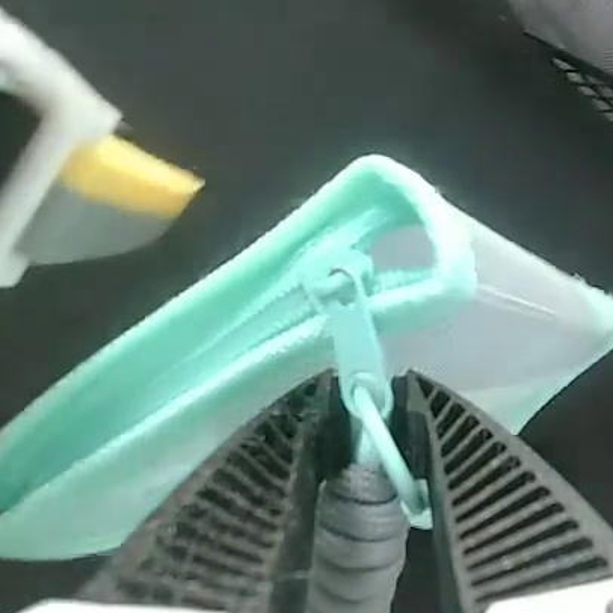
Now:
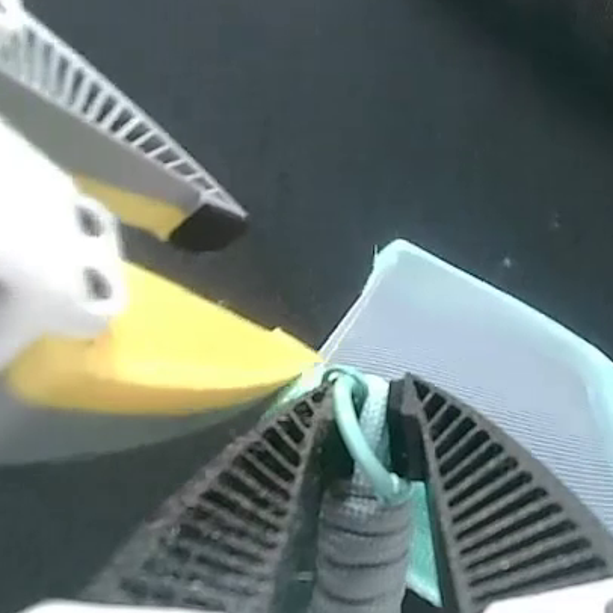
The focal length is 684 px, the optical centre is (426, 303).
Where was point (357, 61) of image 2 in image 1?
[277, 18]
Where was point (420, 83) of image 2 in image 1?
[346, 46]
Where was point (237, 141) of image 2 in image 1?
[141, 110]
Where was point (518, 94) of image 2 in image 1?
[451, 59]
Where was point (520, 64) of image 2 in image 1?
[454, 25]
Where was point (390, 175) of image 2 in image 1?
[309, 150]
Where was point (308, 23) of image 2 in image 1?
out of view
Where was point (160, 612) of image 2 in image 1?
on the gripper
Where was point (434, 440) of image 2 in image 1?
on the gripper
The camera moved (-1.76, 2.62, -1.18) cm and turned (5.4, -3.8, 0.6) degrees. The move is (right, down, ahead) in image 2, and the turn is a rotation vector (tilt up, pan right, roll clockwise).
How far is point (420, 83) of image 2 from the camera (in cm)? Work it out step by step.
Match in image 1: (346, 46)
Lens distortion: small
With the camera's turn undone = (346, 46) rotated by (-5.4, 3.8, -0.6) degrees = (391, 119)
Shift in y = 119 - 83 = 36 px
Pixels from centre = 119 - 303 = -184 px
Depth = (focal length * move down - pixels from centre * move ahead) / shift = (684 * 2.62 - (-184) * (-1.18)) / 36 = (1792.08 - 217.12) / 36 = 1574.96 / 36 = 43.7 cm
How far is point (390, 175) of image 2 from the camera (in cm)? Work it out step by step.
Match in image 1: (309, 150)
Lens distortion: small
With the camera's turn undone = (309, 150) rotated by (-5.4, 3.8, -0.6) degrees = (356, 219)
Shift in y = 219 - 175 = 44 px
Pixels from centre = 219 - 303 = -84 px
Depth = (focal length * move down - pixels from centre * move ahead) / shift = (684 * 2.62 - (-84) * (-1.18)) / 44 = (1792.08 - 99.12) / 44 = 1692.96 / 44 = 38.5 cm
